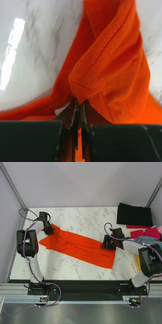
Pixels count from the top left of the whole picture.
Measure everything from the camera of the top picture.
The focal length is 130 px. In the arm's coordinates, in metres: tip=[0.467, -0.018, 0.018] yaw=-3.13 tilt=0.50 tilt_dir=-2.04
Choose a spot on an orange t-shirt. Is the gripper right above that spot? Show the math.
Orange t-shirt: at (117, 67)
Spot straight below the gripper: (79, 96)
Error right in the picture ≈ 0.035 m
Error up in the picture ≈ 0.038 m
Picture right, in the arm's axes = (cos(yaw), sin(yaw)) = (cos(-3.13), sin(-3.13)) = (-1.000, -0.012)
Picture up, in the arm's axes = (-sin(yaw), cos(yaw)) = (0.012, -1.000)
Move = error right · picture right + error up · picture up = 0.035 · (-1.000, -0.012) + 0.038 · (0.012, -1.000) = (-0.035, -0.038) m
Goal = tip + move = (0.467, -0.018) + (-0.035, -0.038) = (0.432, -0.056) m
Distance to move = √((-0.035)² + (-0.038)²) = 0.052 m
Lined up (within 0.02 m)? 0.052 ≥ 0.02, so no
